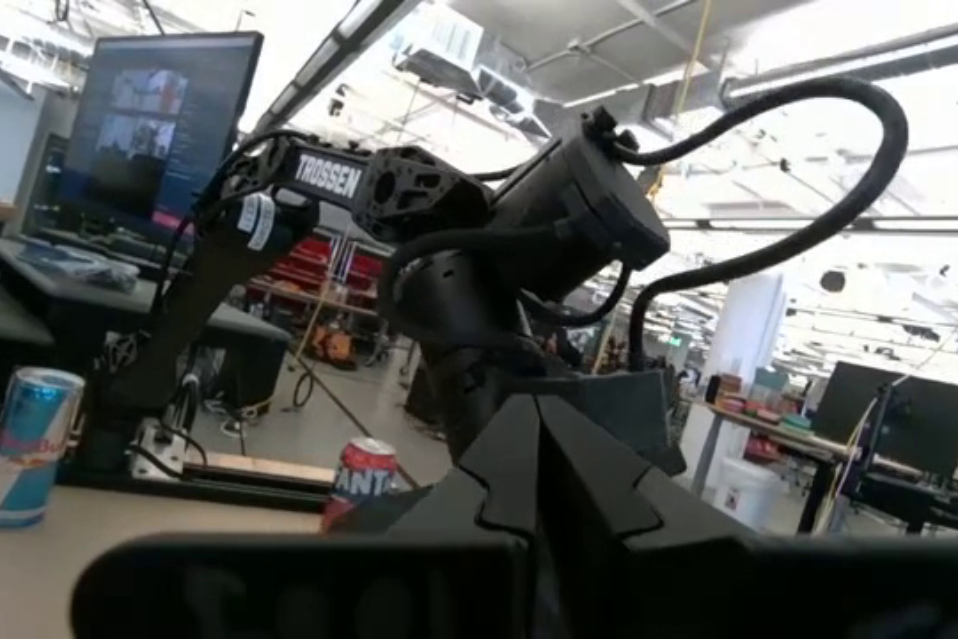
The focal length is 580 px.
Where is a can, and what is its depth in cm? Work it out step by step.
Location: (45, 391)
Edges: (5, 526), (51, 370)
Size in pixels = √((51 - 5)² + (526 - 370)²) = 163 px
True size ≈ 14.1 cm
Depth = focal length · true size / size in pixels = 580 · 14.1 / 163 = 50.2 cm
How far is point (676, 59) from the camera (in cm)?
363.4
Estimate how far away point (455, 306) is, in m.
0.286
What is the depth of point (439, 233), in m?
0.293
